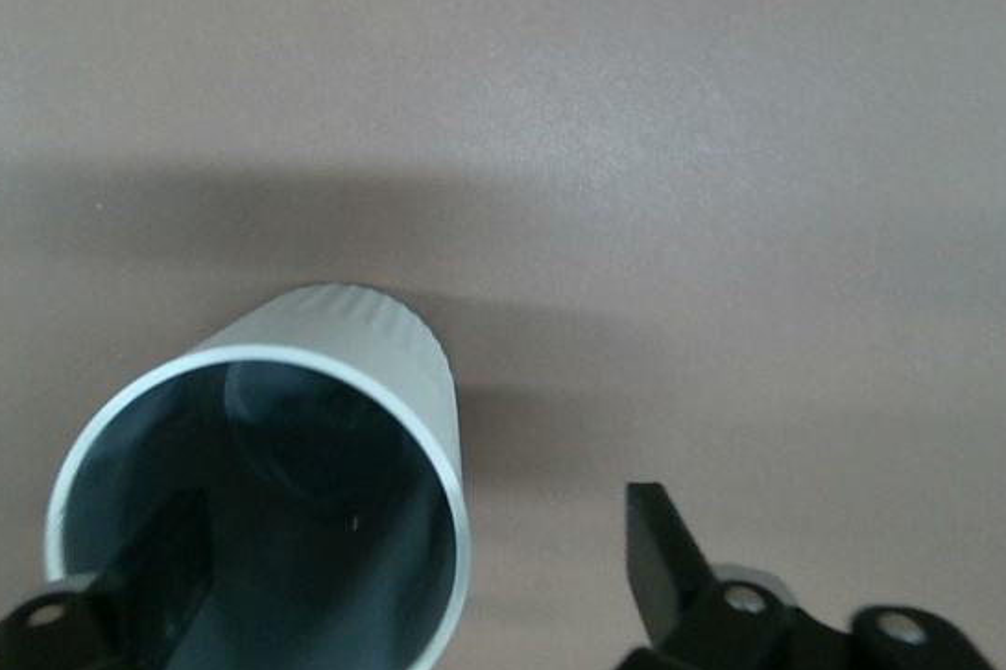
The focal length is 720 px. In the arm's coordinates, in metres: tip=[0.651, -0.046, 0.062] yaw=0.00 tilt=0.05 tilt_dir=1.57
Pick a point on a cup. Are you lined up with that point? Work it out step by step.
Cup: at (311, 416)
Going straight down, the gripper lands at: (430, 416)
Offset right in the picture ≈ -0.037 m
Offset up in the picture ≈ 0.001 m
Picture right, in the arm's axes = (cos(yaw), sin(yaw)) = (cos(0.00), sin(0.00)) = (1.000, 0.000)
Picture up, in the arm's axes = (-sin(yaw), cos(yaw)) = (0.000, 1.000)
Move = offset right · picture right + offset up · picture up = -0.037 · (1.000, 0.000) + 0.001 · (0.000, 1.000) = (-0.037, 0.001) m
Target = tip + move = (0.651, -0.046) + (-0.037, 0.001) = (0.614, -0.045) m
Length of the move = √((-0.037)² + 0.001²) = 0.037 m
Lined up (within 0.02 m)? 0.037 ≥ 0.02, so no
